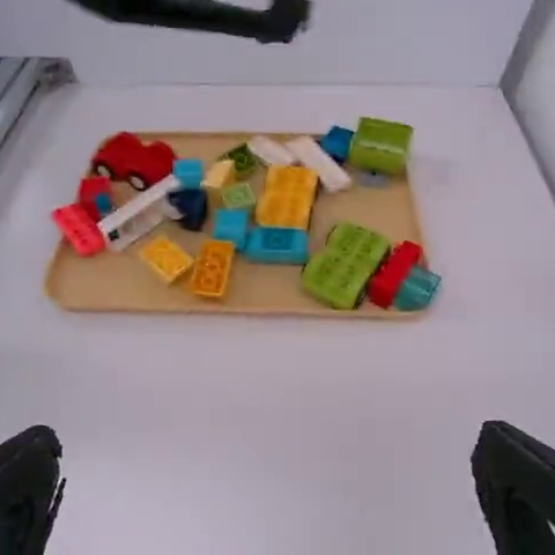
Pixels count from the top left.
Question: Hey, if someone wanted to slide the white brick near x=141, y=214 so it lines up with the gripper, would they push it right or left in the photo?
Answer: Right

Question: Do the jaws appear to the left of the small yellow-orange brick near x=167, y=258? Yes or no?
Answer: No

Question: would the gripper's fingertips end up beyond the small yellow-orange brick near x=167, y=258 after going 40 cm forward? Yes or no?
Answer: Yes

